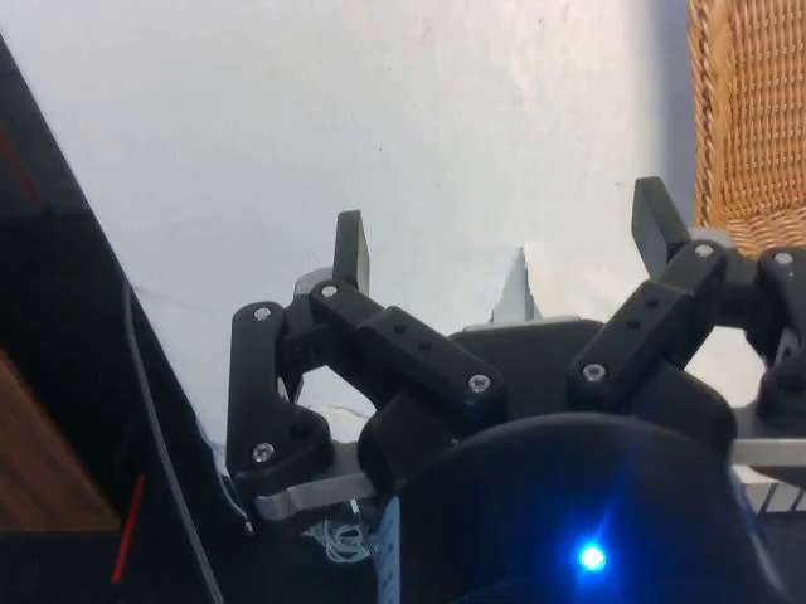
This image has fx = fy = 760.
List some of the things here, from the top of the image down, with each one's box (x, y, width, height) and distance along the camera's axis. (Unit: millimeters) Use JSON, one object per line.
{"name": "wicker basket", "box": [689, 0, 117, 257], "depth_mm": 545}
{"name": "brown wooden board", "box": [0, 351, 118, 183], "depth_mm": 1130}
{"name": "red stick", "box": [111, 474, 34, 111], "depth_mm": 1217}

